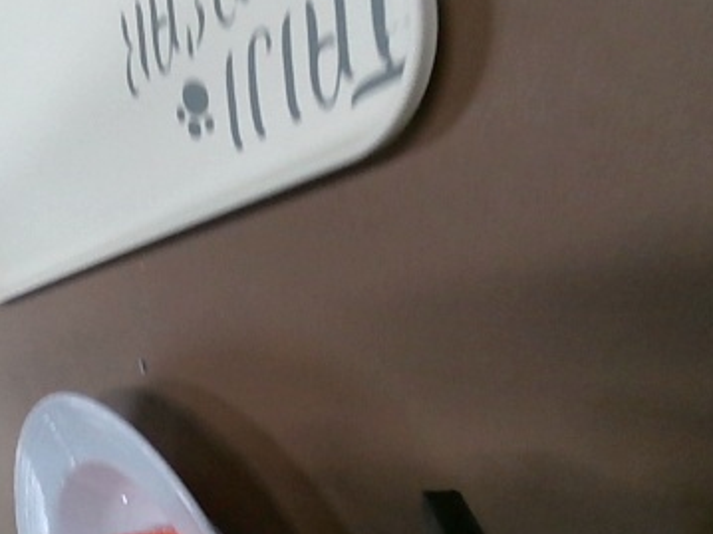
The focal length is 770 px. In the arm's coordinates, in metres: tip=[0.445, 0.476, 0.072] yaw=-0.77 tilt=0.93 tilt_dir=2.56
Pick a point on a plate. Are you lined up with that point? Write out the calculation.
Plate: pixel (52, 487)
Where the gripper would land if lowered vertically: (419, 404)
Gap right in the picture ≈ -0.177 m
Gap up in the picture ≈ -0.105 m
Picture right, in the arm's axes = (cos(yaw), sin(yaw)) = (cos(-0.77), sin(-0.77)) = (0.718, -0.696)
Picture up, in the arm's axes = (-sin(yaw), cos(yaw)) = (0.696, 0.718)
Move = gap right × picture right + gap up × picture up = -0.177 × (0.718, -0.696) + (-0.105) × (0.696, 0.718) = (-0.200, 0.048) m
New position = tip + move = (0.445, 0.476) + (-0.200, 0.048) = (0.245, 0.524) m
Distance to move = √((-0.200)² + 0.048²) = 0.206 m
Lined up (within 0.02 m)? 0.206 ≥ 0.02, so no
